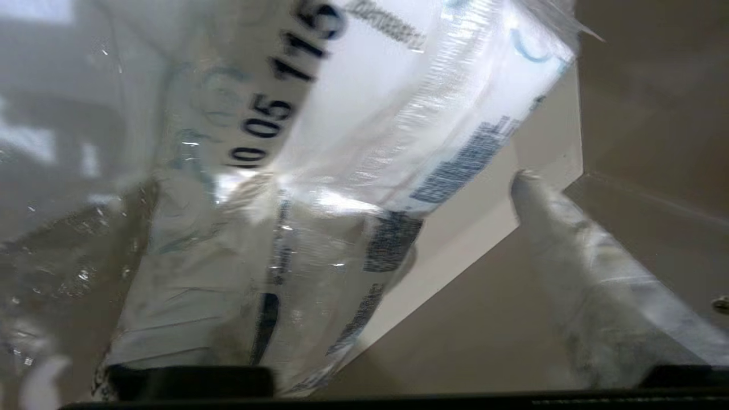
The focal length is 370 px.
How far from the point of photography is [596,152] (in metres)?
0.238

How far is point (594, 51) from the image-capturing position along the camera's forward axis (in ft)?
0.653

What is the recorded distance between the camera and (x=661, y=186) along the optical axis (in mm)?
213

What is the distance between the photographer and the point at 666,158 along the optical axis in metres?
0.203

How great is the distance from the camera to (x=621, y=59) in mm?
190

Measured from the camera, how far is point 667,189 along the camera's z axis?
0.211m

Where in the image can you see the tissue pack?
(342, 114)

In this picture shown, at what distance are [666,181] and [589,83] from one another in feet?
0.235

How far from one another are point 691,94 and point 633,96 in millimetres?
26

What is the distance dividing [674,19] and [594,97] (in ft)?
0.187

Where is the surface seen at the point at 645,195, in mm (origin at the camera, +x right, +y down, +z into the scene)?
(169, -7, 221)

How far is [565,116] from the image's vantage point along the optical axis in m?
0.228

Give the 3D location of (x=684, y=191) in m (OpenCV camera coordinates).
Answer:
(0.177, -0.008, 0.203)

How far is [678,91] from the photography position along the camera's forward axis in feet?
0.585

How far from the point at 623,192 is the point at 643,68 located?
7.8 cm
